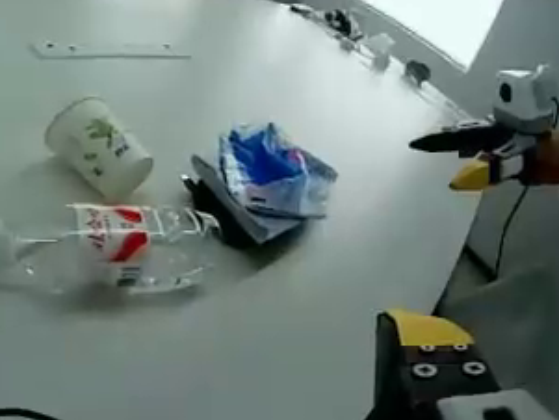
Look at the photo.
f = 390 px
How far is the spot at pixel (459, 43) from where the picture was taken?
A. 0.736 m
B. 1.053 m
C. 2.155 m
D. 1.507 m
C
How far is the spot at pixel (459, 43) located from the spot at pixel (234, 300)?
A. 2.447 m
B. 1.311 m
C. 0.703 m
A
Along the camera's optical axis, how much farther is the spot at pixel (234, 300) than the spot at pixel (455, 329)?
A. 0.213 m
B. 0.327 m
A
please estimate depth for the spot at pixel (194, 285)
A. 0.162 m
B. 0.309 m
B
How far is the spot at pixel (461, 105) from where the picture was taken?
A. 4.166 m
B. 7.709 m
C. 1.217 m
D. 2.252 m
D
